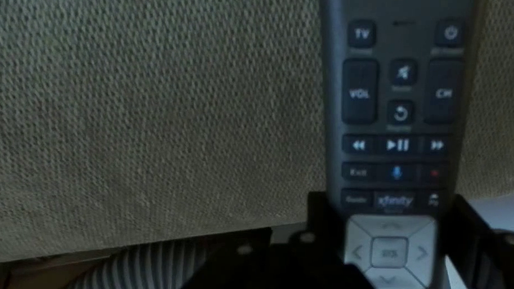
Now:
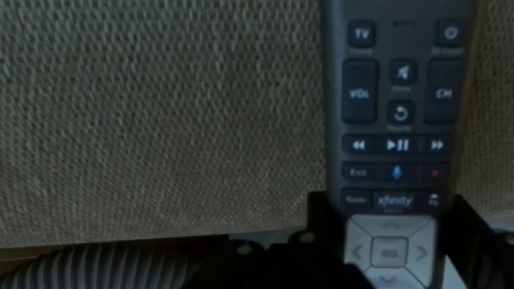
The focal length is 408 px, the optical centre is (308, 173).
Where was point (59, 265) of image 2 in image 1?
[129, 261]
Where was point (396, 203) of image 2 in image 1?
moved
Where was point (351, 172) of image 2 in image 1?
moved
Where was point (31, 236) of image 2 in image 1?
[133, 237]
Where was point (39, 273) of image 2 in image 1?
[113, 268]
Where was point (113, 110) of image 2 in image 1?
[198, 140]
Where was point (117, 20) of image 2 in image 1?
[201, 79]
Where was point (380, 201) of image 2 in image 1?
moved
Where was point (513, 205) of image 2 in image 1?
out of view
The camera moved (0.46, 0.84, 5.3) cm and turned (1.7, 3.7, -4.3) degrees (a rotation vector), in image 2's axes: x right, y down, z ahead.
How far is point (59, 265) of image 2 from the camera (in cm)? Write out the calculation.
Same point in image 1: (129, 261)
Lens distortion: small
Without the rotation = (129, 261) rotated by (-1.7, -3.7, 4.3) degrees = (88, 262)
Disparity in x = 88 − 59 = 29 px
Pixels from centre = 88 − 308 = -220 px
Depth = (focal length × move right − pixels from centre × move ahead) / disparity = (408 × 0.46 − (-220) × 5.3) / 29 = (187.68 − (-1166)) / 29 = 1353.68 / 29 = 46.7 cm
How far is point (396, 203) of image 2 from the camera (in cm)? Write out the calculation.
Same point in image 1: it moved, so can't triangulate
Estimated depth ≈ 14.5 cm
